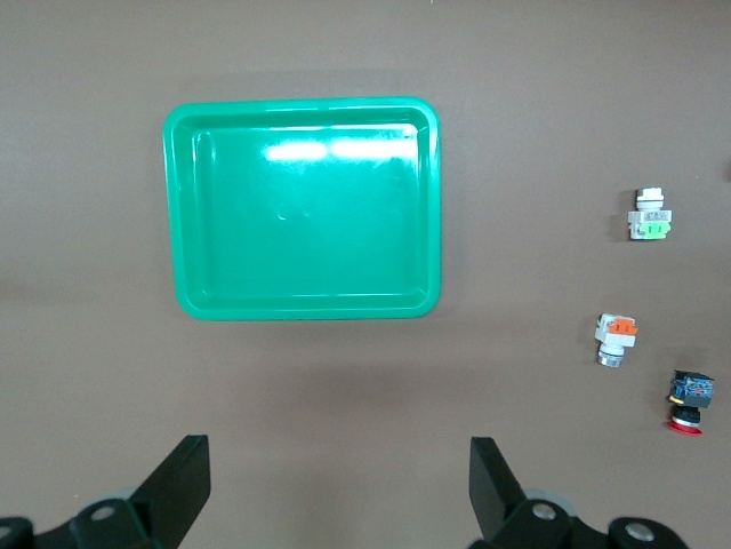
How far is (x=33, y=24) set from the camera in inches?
21.30

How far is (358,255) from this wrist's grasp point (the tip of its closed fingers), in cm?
41.6

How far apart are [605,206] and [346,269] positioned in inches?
13.28

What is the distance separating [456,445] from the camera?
23.81 inches

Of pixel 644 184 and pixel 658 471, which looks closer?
pixel 644 184

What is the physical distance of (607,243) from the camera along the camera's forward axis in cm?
56.1

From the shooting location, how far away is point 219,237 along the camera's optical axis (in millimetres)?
572

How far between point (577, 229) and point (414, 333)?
247mm

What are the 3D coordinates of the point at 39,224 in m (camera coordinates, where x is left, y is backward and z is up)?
(0.434, -0.577, 0.072)

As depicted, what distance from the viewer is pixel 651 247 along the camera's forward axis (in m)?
0.561

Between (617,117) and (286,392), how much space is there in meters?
0.550

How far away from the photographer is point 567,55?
0.529 meters

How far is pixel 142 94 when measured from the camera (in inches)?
21.63

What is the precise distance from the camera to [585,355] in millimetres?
583

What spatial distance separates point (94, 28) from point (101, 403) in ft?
1.598

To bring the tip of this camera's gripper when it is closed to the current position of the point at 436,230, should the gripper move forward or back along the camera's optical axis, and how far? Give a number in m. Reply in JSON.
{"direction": "forward", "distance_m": 0.372}

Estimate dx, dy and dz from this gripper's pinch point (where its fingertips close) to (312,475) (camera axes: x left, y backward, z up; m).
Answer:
(0.069, -0.453, -0.211)

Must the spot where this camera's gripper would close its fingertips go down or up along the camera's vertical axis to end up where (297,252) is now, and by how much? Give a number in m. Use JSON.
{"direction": "up", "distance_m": 0.098}

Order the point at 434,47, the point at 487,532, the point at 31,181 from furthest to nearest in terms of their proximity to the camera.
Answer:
the point at 31,181
the point at 434,47
the point at 487,532

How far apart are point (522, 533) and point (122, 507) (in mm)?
94

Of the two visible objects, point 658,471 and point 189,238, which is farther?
point 658,471

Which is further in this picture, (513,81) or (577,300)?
(577,300)

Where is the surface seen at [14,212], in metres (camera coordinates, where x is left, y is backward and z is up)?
(0.465, -0.575, 0.088)

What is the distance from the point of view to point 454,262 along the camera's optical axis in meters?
0.569

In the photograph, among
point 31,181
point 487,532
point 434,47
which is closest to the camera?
point 487,532

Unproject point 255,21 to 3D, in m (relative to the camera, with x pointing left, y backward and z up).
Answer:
(0.138, -0.533, 0.314)

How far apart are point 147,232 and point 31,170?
16.8cm
